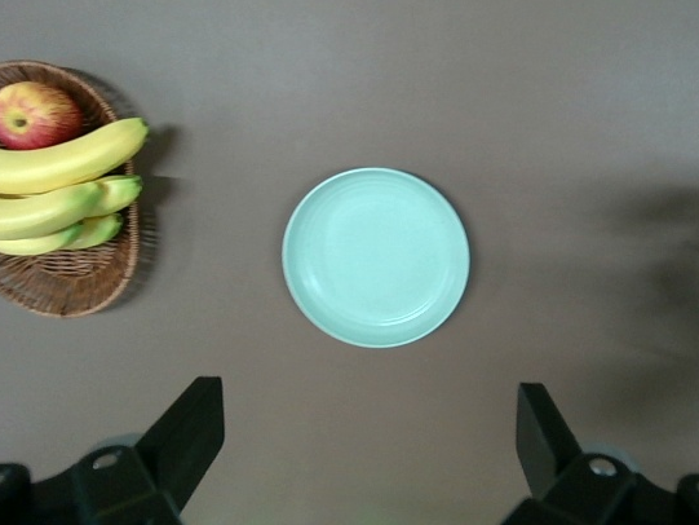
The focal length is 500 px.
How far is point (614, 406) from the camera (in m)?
0.575
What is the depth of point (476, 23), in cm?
50.0
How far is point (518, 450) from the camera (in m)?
0.144
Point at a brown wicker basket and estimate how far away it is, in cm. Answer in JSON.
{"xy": [63, 285], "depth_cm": 57.8}
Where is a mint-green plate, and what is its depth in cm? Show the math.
Position in the image: (376, 250)
Opposite edges: (283, 257), (468, 257)
Size in pixels = 468 - 283 = 185 px
True size ~ 19.9 cm
Depth = focal length * true size / size in pixels = 500 * 19.9 / 185 = 53.8 cm
